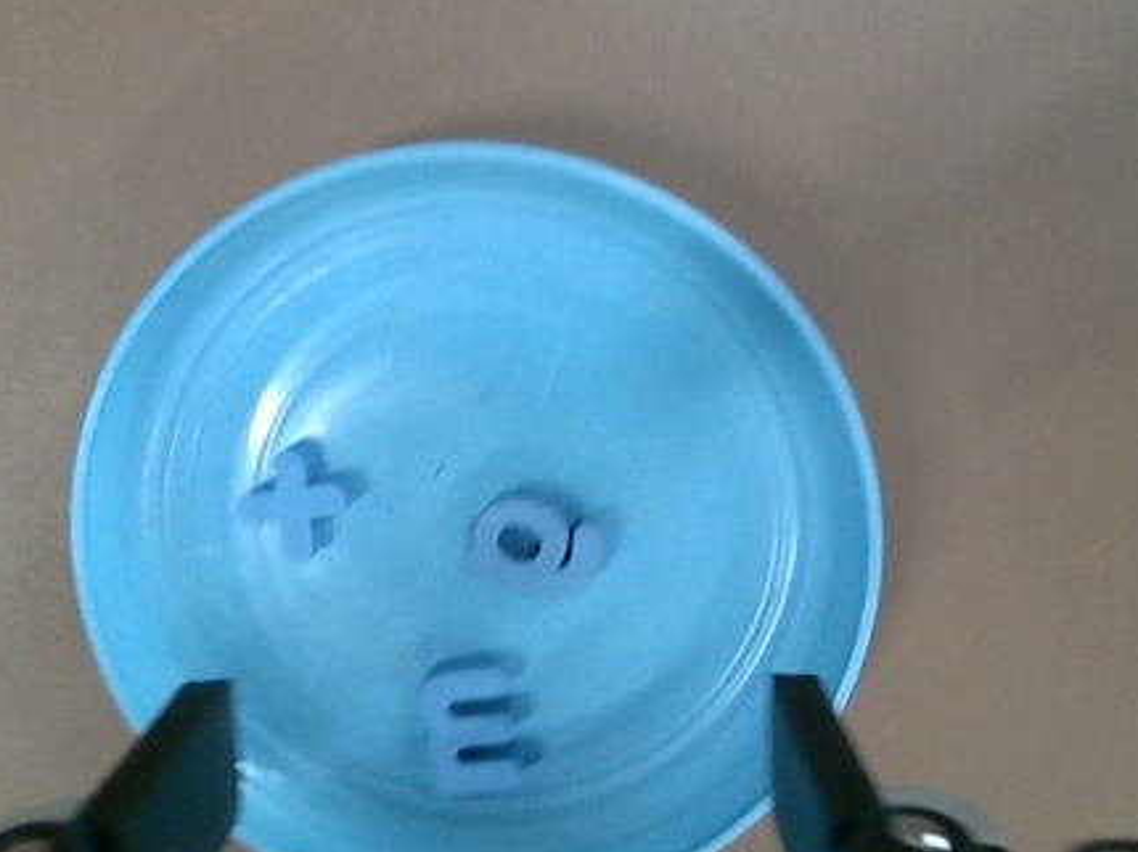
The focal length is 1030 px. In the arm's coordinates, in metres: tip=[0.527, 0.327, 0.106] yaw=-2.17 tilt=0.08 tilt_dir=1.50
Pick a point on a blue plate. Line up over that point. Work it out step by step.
Blue plate: at (472, 459)
Going straight down, the gripper lands at: (551, 502)
Error right in the image ≈ -0.020 m
Error up in the image ≈ 0.012 m
Image right, in the arm's axes = (cos(yaw), sin(yaw)) = (cos(-2.17), sin(-2.17)) = (-0.564, -0.826)
Image up, in the arm's axes = (-sin(yaw), cos(yaw)) = (0.826, -0.564)
Move = error right · image right + error up · image up = -0.020 · (-0.564, -0.826) + 0.012 · (0.826, -0.564) = (0.021, 0.010) m
Target = tip + move = (0.527, 0.327) + (0.021, 0.010) = (0.548, 0.337) m
Length of the move = √(0.021² + 0.010²) = 0.023 m
Already lined up (within 0.02 m)? 0.023 ≥ 0.02, so no
